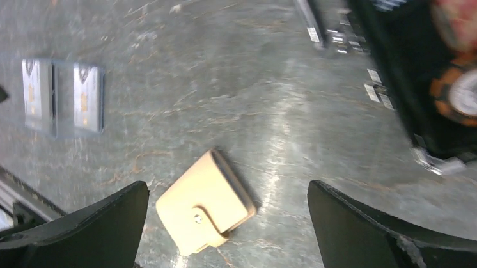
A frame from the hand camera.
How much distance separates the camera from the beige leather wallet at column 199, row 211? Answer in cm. approx. 28 cm
